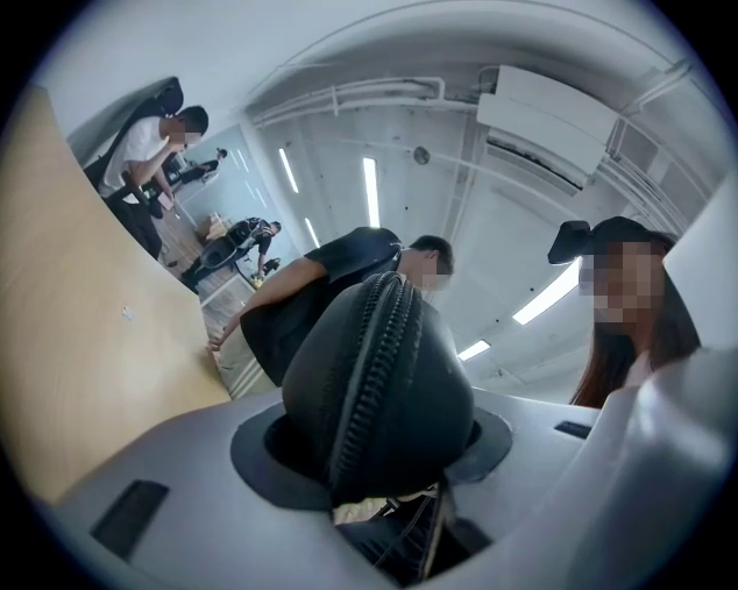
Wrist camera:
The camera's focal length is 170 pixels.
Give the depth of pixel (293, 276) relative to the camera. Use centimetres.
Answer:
45.7 centimetres.
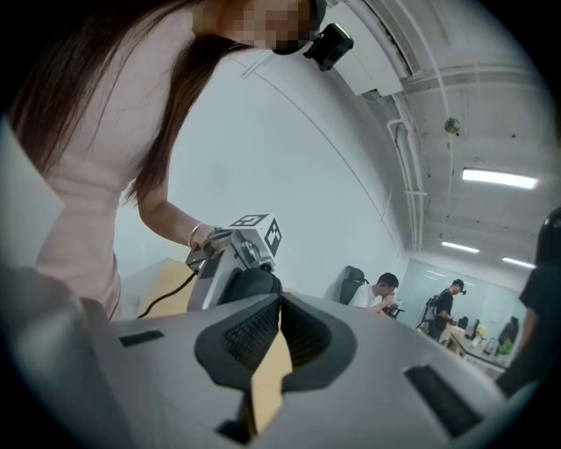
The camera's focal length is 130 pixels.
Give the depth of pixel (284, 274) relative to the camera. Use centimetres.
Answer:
110.8 centimetres.
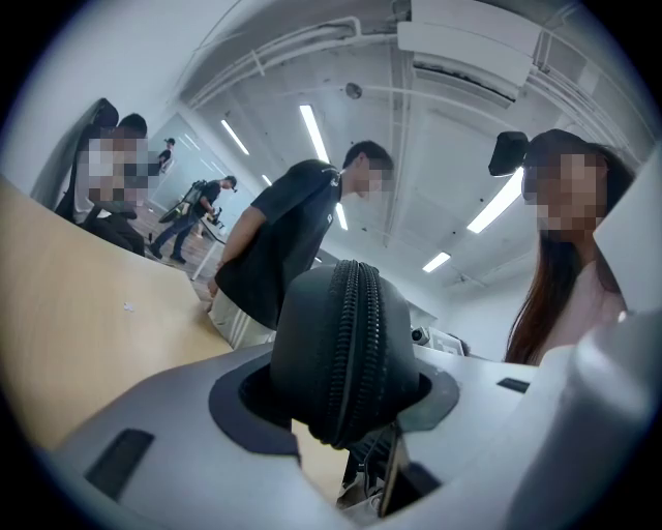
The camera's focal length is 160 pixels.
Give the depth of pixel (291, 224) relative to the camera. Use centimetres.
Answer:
53.7 centimetres.
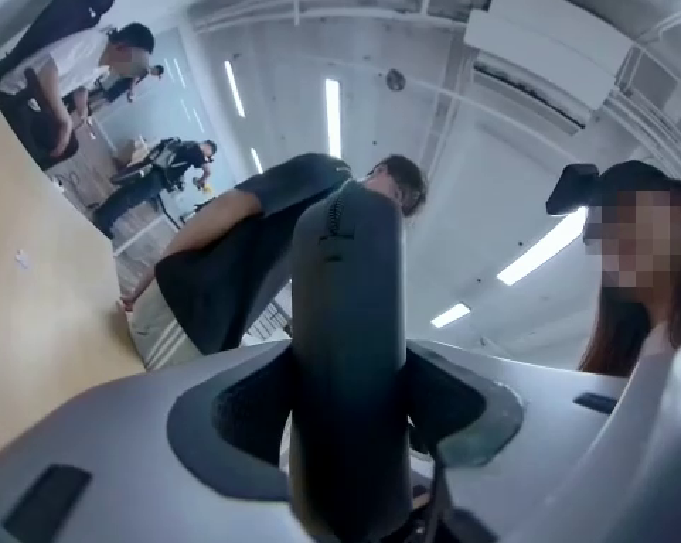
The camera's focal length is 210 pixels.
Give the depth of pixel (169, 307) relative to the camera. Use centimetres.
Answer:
43.0 centimetres.
